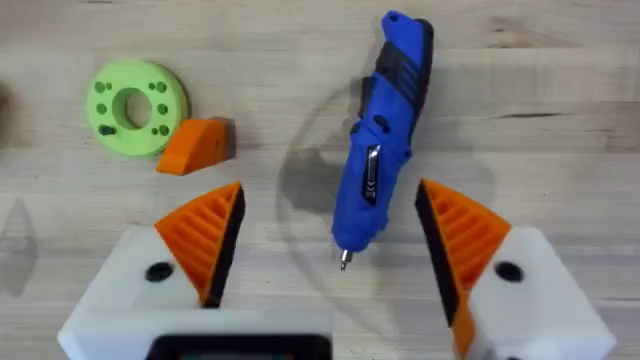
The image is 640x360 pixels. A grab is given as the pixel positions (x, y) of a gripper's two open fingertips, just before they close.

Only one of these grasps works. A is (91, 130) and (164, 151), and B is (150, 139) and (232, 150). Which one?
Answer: B

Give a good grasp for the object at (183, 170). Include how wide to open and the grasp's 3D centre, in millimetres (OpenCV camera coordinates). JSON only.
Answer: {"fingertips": [[171, 125], [210, 171]], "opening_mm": 48, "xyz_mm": [-107, -21, 294]}

